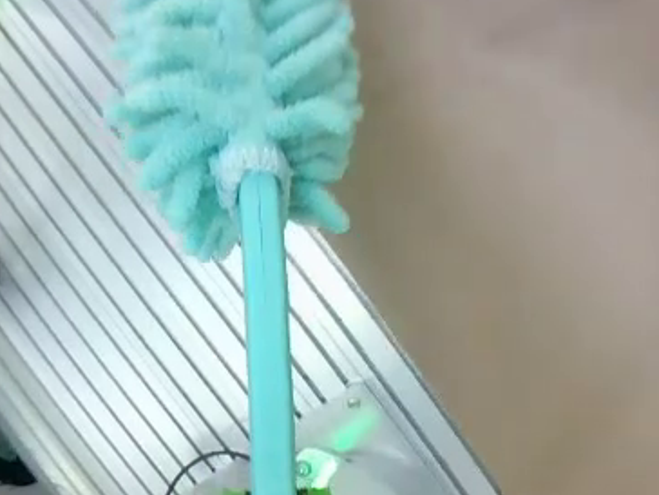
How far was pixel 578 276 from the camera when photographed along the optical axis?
1.303 feet

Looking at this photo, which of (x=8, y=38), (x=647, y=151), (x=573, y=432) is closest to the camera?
(x=647, y=151)

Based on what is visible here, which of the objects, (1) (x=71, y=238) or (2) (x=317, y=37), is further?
(1) (x=71, y=238)

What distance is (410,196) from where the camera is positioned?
413 mm

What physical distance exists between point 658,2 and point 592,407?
26.4cm

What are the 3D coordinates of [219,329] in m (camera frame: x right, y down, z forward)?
(-0.103, 0.076, 0.607)

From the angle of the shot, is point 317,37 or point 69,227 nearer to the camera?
point 317,37

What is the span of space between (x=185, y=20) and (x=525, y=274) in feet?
1.003

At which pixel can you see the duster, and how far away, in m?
(238,49), 0.150 m

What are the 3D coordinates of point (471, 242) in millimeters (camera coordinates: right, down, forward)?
(90, -5, 409)

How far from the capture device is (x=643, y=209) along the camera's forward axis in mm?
382

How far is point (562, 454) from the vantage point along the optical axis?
417 millimetres

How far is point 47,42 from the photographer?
59.7 centimetres

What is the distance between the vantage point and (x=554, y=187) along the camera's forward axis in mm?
392

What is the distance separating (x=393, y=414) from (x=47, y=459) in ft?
1.347

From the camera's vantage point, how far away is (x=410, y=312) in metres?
0.425

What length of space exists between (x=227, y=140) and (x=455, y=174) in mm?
279

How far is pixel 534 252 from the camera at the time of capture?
0.402 meters
